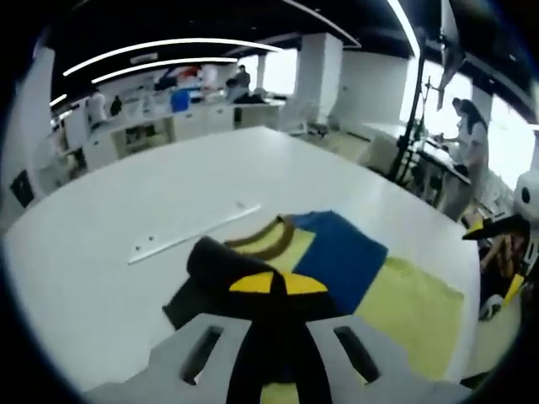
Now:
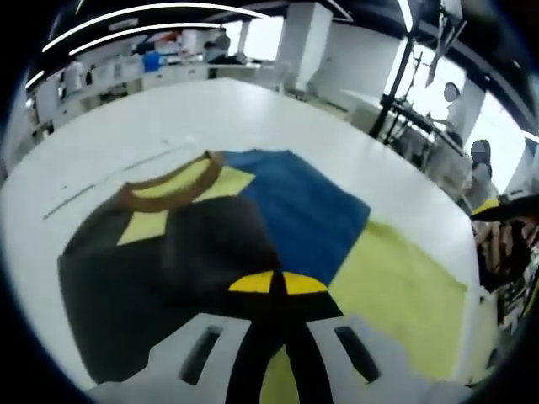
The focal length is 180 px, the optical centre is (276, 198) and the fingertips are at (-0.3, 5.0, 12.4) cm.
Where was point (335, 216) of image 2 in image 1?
[363, 257]
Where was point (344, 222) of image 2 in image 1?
[369, 261]
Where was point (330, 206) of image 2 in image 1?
[362, 251]
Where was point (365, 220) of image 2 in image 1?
[384, 258]
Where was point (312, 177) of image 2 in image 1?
[349, 230]
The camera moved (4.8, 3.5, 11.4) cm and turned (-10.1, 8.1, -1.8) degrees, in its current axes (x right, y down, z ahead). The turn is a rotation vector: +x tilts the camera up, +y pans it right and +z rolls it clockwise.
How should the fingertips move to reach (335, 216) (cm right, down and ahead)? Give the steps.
Match in image 1: (363, 257)
Lens distortion: too large to triangulate
Estimated depth ≈ 17.7 cm
Right of the camera ≈ 6.1 cm
Down from the camera ≈ 1.9 cm
From the fingertips = (right, down, depth) − fingertips = (6.1, 1.9, 17.7) − (-0.3, 5.0, 12.4) = (6.4, -3.1, 5.3) cm
Would the fingertips close on that exact spot? no
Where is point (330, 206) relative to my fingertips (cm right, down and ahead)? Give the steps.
Match in image 1: (362, 251)
Lens distortion: too large to triangulate
Estimated depth ≈ 18.6 cm
Right of the camera ≈ 5.8 cm
Down from the camera ≈ 0.9 cm
From the fingertips = (right, down, depth) − fingertips = (5.8, 0.9, 18.6) − (-0.3, 5.0, 12.4) = (6.1, -4.1, 6.2) cm
Would the fingertips close on that exact spot? no
